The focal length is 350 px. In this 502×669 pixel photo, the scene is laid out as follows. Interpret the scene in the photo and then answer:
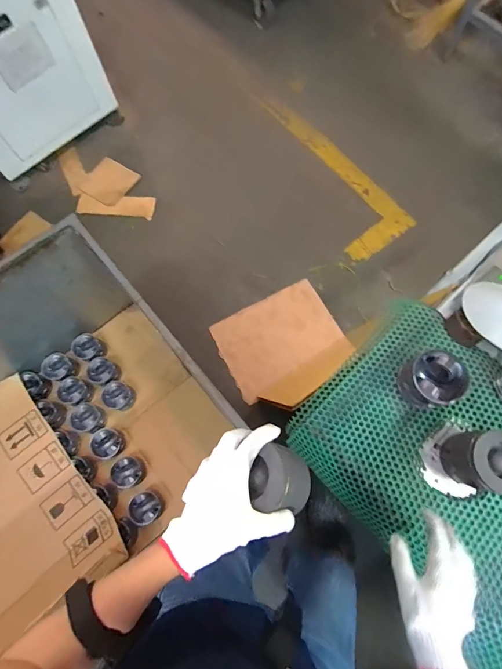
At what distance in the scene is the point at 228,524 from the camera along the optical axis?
1.244 feet

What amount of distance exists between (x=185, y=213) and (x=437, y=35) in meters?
1.684

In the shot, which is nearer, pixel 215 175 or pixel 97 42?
pixel 215 175

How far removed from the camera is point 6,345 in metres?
1.097

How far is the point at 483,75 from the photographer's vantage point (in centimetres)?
178.7

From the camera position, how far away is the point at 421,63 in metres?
1.980

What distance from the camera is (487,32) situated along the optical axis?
1.730 meters

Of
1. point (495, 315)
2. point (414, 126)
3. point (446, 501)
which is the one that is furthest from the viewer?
point (414, 126)

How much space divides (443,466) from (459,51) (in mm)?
2273

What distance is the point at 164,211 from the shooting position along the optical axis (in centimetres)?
181.2

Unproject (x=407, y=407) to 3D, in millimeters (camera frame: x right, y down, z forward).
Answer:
(279, 131, 619)

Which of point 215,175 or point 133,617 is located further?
point 215,175

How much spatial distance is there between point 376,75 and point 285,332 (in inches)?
74.58

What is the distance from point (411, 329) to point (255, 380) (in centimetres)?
84.1

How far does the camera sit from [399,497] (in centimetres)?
57.8

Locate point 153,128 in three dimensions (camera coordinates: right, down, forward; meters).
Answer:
(-0.497, -1.056, 1.783)

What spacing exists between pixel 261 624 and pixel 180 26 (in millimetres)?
2276

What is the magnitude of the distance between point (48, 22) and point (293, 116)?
3.765 ft

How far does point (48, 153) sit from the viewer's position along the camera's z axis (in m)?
1.761

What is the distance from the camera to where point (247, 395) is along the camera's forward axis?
140.5 centimetres

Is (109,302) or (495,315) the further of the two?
(109,302)

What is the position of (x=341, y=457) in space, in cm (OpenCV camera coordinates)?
(15.6, 21.3, 60.1)

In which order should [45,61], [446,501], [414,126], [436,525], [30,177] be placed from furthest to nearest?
[414,126]
[30,177]
[45,61]
[446,501]
[436,525]
